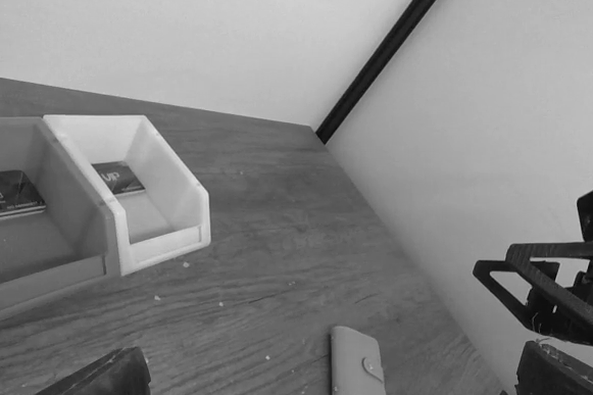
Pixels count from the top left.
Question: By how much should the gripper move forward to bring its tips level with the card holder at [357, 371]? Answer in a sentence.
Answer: Only counting the approach direction, the card holder at [357, 371] is forward of the fingertip plane by 31.5 centimeters.

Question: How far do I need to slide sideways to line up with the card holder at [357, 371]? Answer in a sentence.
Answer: Centering the tool tip on the card holder at [357, 371] calls for a sideways translation of 3.4 centimeters right.

